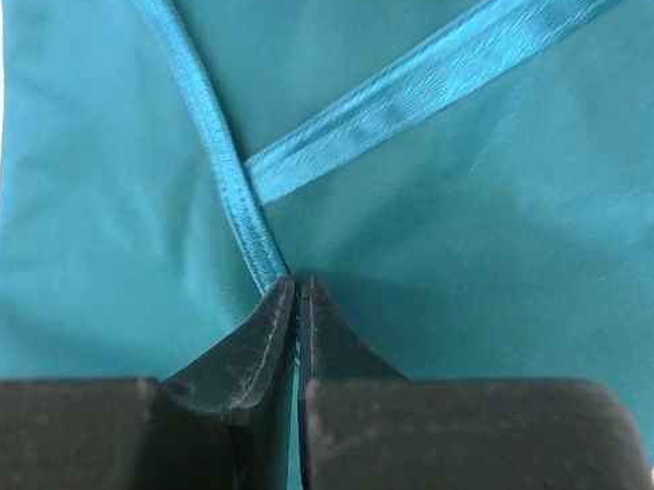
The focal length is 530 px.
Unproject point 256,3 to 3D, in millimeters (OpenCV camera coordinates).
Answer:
(-18, -61, 130)

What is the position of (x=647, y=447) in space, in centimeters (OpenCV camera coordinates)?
(7.2, 4.6, 12.1)

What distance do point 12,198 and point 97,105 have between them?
2.11 inches

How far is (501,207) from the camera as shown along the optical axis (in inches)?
4.63

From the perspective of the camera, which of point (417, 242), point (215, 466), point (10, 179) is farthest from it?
point (10, 179)

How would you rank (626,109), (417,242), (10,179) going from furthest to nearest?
(10,179) → (417,242) → (626,109)

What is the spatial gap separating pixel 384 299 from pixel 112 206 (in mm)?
93

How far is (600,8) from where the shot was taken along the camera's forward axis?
100 mm

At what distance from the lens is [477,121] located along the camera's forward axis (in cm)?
11.5

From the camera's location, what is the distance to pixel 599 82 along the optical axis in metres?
0.104

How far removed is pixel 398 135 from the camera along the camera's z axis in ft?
0.403

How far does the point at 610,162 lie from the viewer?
0.106 metres

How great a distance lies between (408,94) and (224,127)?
5.1 cm

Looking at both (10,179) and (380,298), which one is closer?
(380,298)

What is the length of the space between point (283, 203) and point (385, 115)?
0.121 ft

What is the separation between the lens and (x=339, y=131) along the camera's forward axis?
0.423 feet

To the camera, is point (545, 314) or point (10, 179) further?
point (10, 179)

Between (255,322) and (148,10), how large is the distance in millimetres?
92

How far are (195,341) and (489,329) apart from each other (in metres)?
0.091

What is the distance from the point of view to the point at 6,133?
17.6 cm

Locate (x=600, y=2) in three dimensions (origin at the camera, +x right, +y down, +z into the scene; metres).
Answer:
(0.053, -0.047, 0.099)

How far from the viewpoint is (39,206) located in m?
0.180
